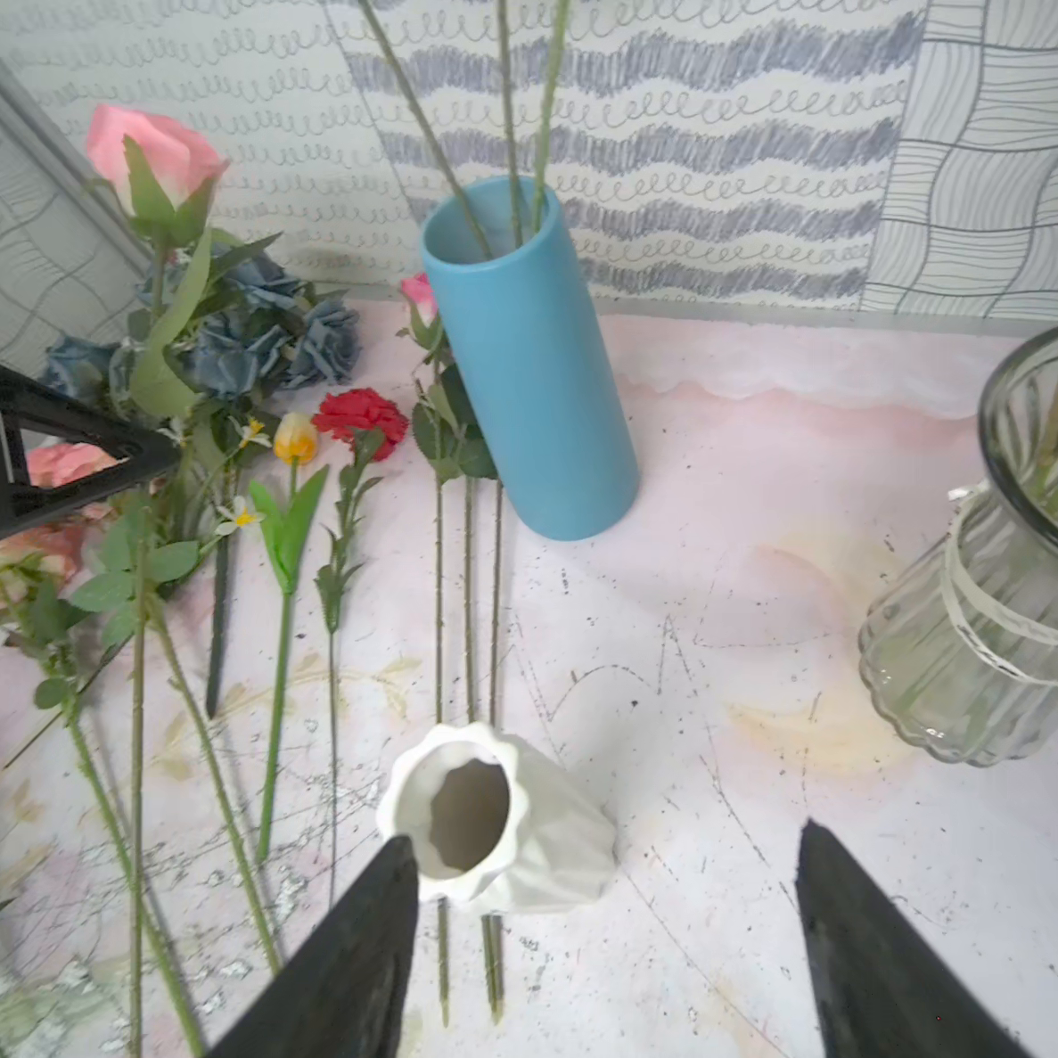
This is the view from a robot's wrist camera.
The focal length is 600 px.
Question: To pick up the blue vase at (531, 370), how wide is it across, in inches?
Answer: 3.1 inches or so.

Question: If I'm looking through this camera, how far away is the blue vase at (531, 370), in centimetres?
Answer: I'd estimate 31.2 centimetres.

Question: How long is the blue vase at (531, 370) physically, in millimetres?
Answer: Somewhere around 214 millimetres.

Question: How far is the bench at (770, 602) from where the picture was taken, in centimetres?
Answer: It's about 39.6 centimetres away.

